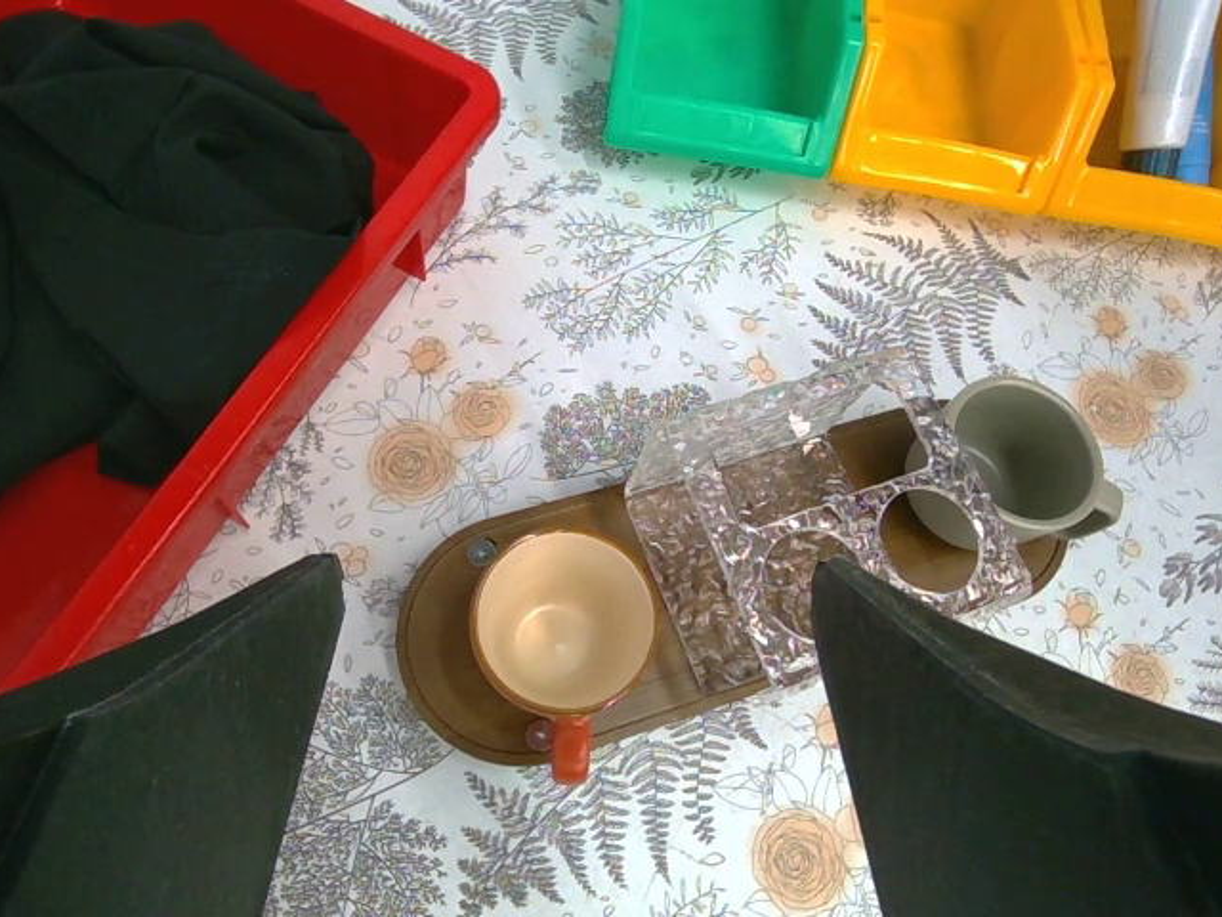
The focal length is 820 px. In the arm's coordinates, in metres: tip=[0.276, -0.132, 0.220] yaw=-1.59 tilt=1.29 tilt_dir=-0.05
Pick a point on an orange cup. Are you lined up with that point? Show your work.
Orange cup: at (562, 621)
Going straight down, the gripper lands at: (540, 686)
Offset right in the image ~ 0.007 m
Offset up in the image ~ 0.022 m
Image right, in the arm's axes = (cos(yaw), sin(yaw)) = (cos(-1.59), sin(-1.59)) = (-0.019, -1.000)
Image up, in the arm's axes = (-sin(yaw), cos(yaw)) = (1.000, -0.019)
Move = offset right * image right + offset up * image up = 0.007 * (-0.019, -1.000) + 0.022 * (1.000, -0.019) = (0.022, -0.007) m
Goal = tip + move = (0.276, -0.132) + (0.022, -0.007) = (0.298, -0.139) m
Distance to move = sqrt(0.022**2 + (-0.007)**2) = 0.023 m
Lined up (within 0.02 m)? 0.023 >= 0.02, so no
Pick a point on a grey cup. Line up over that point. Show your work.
Grey cup: at (1018, 455)
Going straight down, the gripper lands at: (540, 686)
Offset right in the image ~ 0.209 m
Offset up in the image ~ 0.108 m
Image right, in the arm's axes = (cos(yaw), sin(yaw)) = (cos(-1.59), sin(-1.59)) = (-0.019, -1.000)
Image up, in the arm's axes = (-sin(yaw), cos(yaw)) = (1.000, -0.019)
Move = offset right * image right + offset up * image up = 0.209 * (-0.019, -1.000) + 0.108 * (1.000, -0.019) = (0.104, -0.211) m
Goal = tip + move = (0.276, -0.132) + (0.104, -0.211) = (0.380, -0.343) m
Distance to move = sqrt(0.104**2 + (-0.211)**2) = 0.235 m
Lined up before the move (within 0.02 m)? 0.235 >= 0.02, so no
